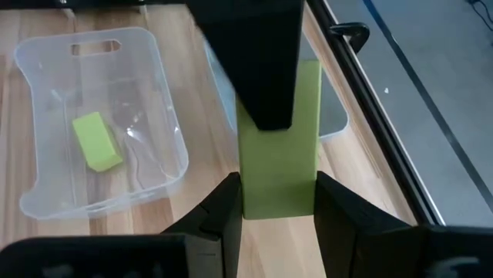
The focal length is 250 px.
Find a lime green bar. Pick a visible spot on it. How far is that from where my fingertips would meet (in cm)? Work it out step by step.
Where the fingertips would meet: at (276, 181), depth ≈ 10.9 cm
Lime green bar: at (279, 147), depth ≈ 9.0 cm
Forward = object depth − fingertip depth = 9.0 − 10.9 = -1.9 cm
Right of the fingertips ≈ -0.1 cm
Down from the fingertips ≈ -1.6 cm
Total distance = √(forward² + right² + down²) = √((-1.9)² + (-0.1)² + (-1.6)²) = 2.5 cm
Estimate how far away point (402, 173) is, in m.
0.37
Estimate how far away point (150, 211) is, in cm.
29.2
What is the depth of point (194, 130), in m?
0.34
